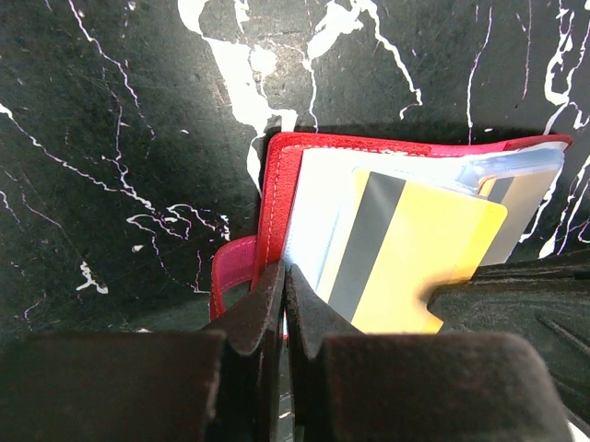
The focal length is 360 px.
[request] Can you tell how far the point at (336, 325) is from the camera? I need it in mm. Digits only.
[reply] 83
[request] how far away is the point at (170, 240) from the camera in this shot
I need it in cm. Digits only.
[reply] 12.7
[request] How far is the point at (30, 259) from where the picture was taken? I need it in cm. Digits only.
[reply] 11.1
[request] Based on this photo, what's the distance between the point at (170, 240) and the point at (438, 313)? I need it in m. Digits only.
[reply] 0.107
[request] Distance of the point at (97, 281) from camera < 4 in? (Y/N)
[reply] N
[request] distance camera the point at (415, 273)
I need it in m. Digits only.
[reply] 0.146
